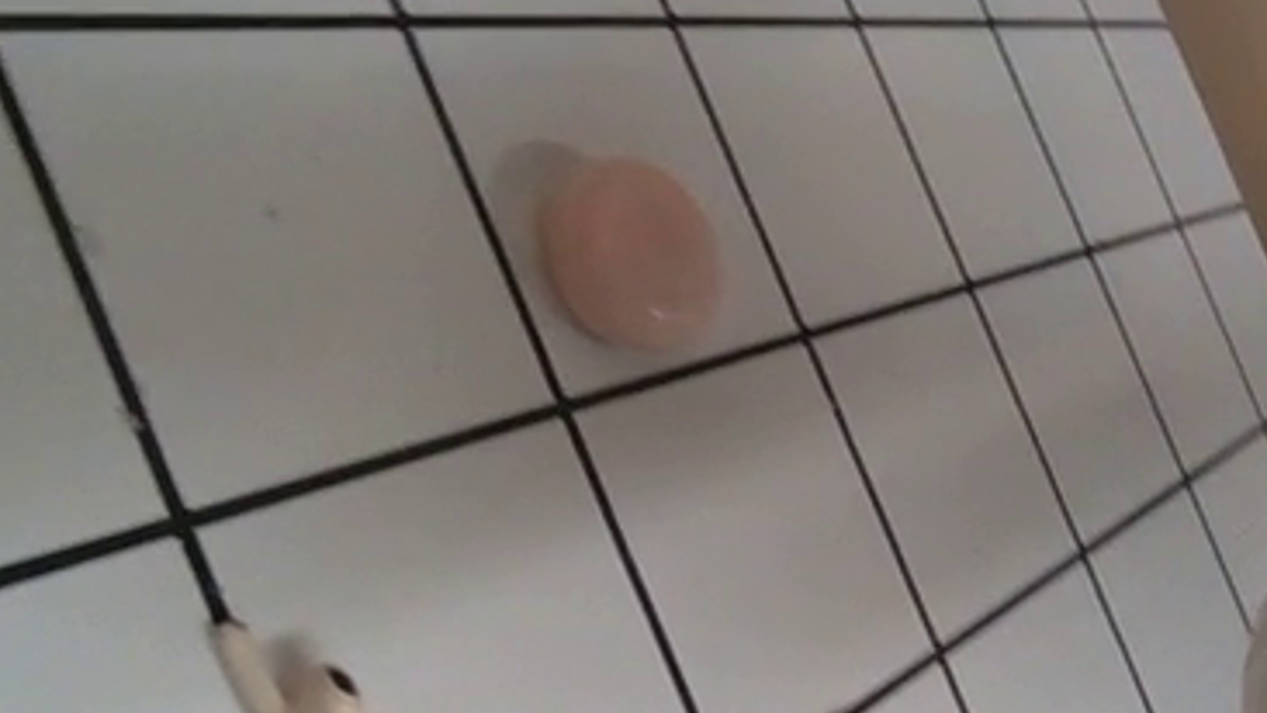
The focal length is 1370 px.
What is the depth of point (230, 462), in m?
0.26
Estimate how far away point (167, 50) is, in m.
0.28
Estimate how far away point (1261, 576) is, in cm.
57.1
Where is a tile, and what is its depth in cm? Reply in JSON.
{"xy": [295, 268], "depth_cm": 28.3}
